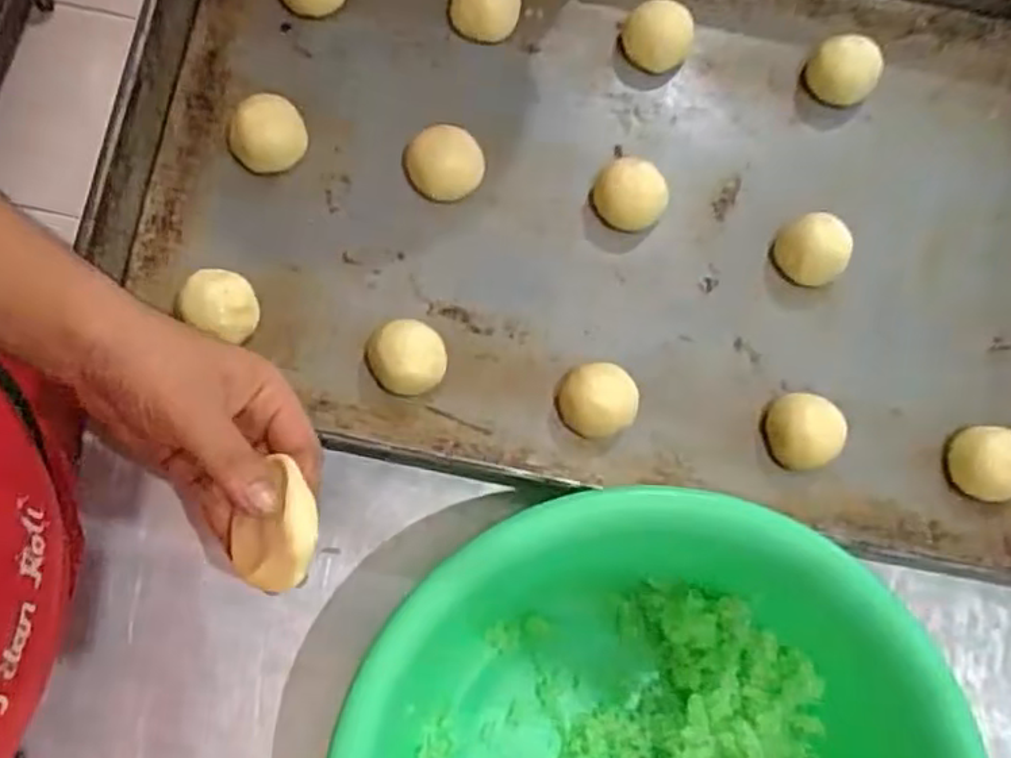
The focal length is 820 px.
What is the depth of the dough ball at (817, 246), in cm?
54.3
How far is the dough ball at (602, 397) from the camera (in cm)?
52.0
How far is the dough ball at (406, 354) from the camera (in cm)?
52.2
